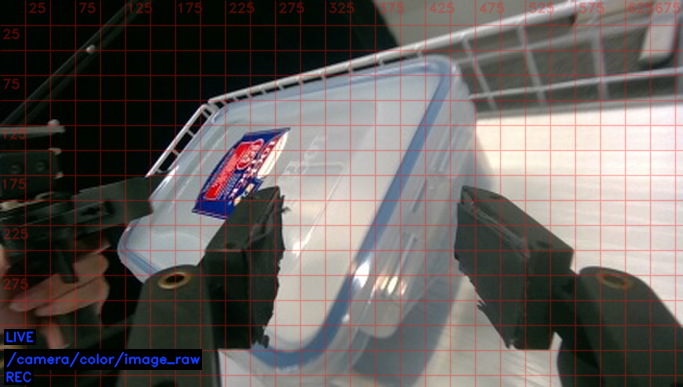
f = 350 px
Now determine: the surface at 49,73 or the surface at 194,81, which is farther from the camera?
The farther one is the surface at 194,81.
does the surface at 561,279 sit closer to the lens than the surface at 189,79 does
Yes
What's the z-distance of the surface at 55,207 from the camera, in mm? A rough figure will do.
The surface at 55,207 sits about 209 millimetres away.
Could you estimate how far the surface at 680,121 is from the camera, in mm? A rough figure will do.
The depth is 152 millimetres.
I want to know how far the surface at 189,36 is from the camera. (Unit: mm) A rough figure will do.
Looks like 1140 millimetres.
